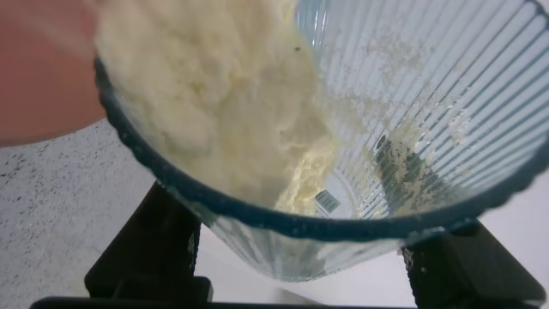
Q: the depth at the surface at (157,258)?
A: 71 mm
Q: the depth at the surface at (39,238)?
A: 234 mm
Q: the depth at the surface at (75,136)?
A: 211 mm
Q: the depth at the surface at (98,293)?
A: 63 mm
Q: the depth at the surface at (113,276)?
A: 65 mm
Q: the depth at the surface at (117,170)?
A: 318 mm
